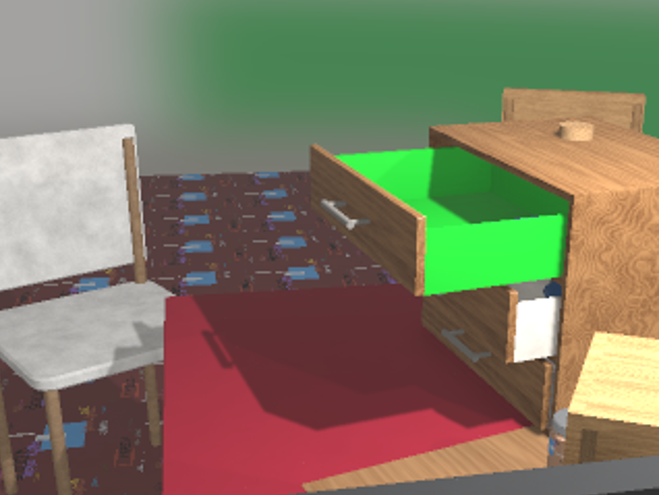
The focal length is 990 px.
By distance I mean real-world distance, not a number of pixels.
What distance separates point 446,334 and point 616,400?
748 millimetres

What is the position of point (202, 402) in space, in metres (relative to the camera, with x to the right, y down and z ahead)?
(-0.192, 0.236, 1.508)

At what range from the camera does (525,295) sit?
1.560 m

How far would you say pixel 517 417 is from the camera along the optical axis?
1442 millimetres

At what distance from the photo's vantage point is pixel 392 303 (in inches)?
74.26

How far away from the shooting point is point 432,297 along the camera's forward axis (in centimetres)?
153.6

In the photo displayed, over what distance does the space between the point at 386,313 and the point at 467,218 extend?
0.346m

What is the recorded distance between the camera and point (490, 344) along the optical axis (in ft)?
4.463

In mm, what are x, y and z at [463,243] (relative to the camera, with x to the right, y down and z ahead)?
(169, -6, 1243)

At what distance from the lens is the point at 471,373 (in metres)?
1.587

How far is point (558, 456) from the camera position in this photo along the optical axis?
120.5cm

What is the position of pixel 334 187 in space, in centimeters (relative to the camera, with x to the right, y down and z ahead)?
(0.9, -8.9, 149.4)

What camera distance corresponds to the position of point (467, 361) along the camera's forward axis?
1.589m

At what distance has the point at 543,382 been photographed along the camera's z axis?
135.5 cm
